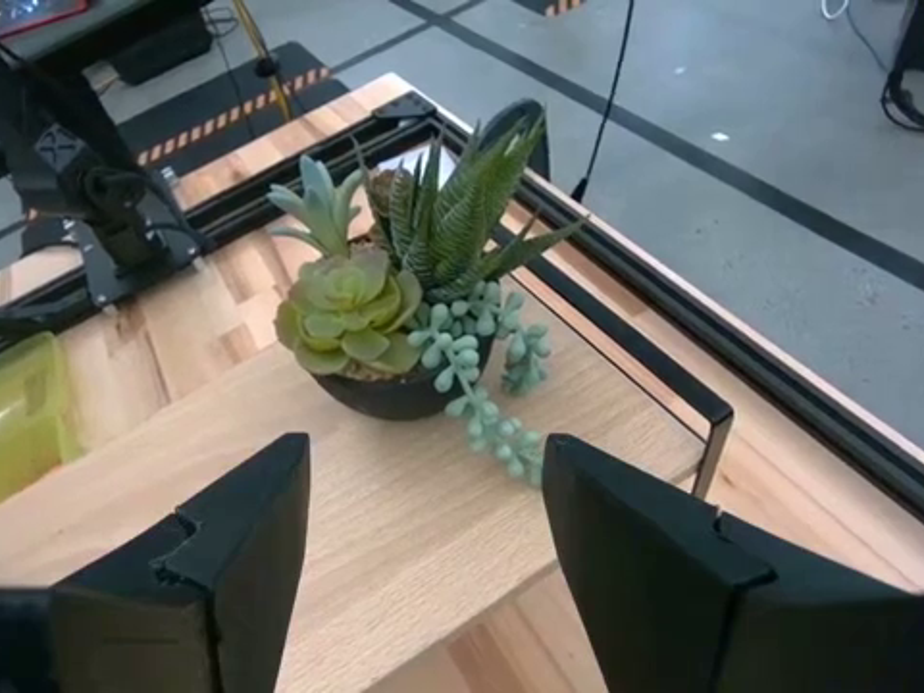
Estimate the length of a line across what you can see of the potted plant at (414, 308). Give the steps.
Actual size ≈ 11.0 cm
Edges: (277, 316), (523, 302)
Size in the image = √((523 - 277)² + (316 - 302)²) = 246 px
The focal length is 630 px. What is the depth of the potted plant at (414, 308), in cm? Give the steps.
Distance = focal length × actual size / size in the image = 630 × 11.0 / 246 = 28.2 cm
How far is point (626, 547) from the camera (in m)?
0.08
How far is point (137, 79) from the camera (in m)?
3.25
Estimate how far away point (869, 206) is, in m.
1.57
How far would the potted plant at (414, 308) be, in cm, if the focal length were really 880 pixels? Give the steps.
Distance = focal length × actual size / size in the image = 880 × 11.0 / 246 = 39.3 cm
